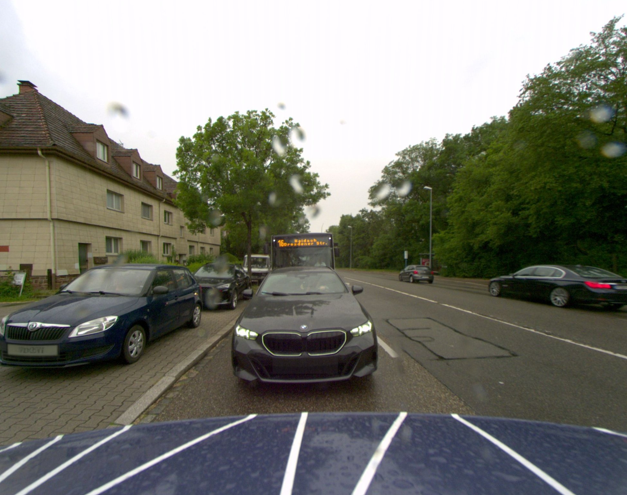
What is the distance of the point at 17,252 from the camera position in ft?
41.2

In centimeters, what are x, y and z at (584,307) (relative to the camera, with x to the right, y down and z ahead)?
(843, 188, 928)

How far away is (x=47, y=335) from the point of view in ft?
11.0

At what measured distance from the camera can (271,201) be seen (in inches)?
513

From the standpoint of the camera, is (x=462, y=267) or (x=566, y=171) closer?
(x=566, y=171)

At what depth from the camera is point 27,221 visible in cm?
1257

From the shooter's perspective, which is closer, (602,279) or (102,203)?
(602,279)

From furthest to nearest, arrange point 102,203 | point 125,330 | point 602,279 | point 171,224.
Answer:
1. point 171,224
2. point 102,203
3. point 602,279
4. point 125,330

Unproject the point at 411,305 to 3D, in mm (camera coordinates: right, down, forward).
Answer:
(3628, 2170, 10868)

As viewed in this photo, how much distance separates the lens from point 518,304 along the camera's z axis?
1114 cm

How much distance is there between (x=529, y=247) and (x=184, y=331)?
2594cm

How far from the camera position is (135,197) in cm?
1915

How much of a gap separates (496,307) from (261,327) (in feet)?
32.4

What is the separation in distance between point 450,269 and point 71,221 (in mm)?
33332

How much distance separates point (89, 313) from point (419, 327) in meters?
6.72

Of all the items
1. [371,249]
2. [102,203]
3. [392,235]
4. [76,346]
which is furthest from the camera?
[371,249]

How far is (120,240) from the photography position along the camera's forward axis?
58.0 ft

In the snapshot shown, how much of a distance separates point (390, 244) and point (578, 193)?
124ft

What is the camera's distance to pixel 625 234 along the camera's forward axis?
15.9 metres

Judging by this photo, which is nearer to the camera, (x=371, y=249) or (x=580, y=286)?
(x=580, y=286)

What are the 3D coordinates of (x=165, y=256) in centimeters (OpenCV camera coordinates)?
(-1207, 79, 2344)

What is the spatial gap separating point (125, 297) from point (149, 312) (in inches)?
53.7

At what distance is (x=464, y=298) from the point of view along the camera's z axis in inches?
518
